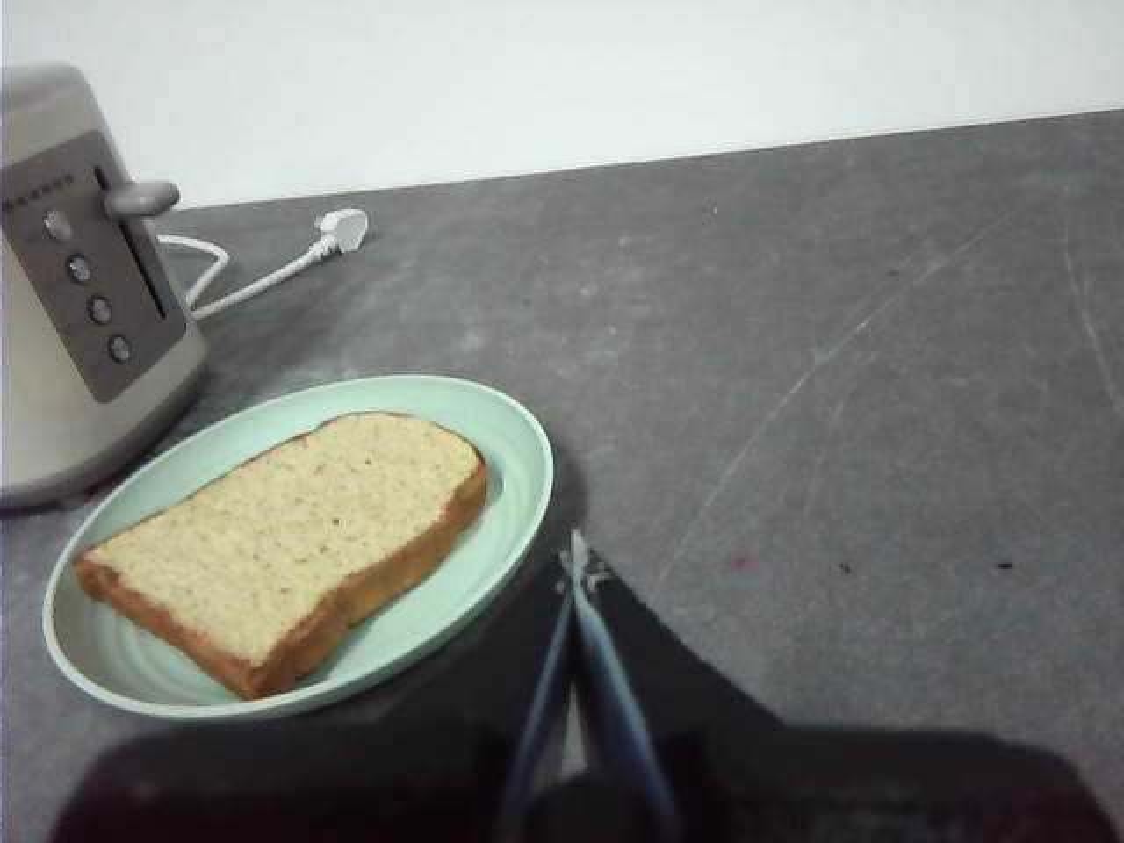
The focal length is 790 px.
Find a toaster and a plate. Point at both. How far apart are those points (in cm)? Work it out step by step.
Toaster: pixel (102, 355), depth ≈ 39.0 cm
Plate: pixel (118, 662), depth ≈ 28.4 cm
Difference across the image ≈ 13.7 cm
Depth difference = 39.0 - 28.4 = 10.6 cm
Straight-line distance = √(difference across the image² + depth difference²) = √(13.7² + 10.6²) = 17.3 cm
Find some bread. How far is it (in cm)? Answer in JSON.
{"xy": [255, 571], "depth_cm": 29.8}
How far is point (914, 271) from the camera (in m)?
0.470
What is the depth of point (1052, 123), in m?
0.650
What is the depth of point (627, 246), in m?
0.578
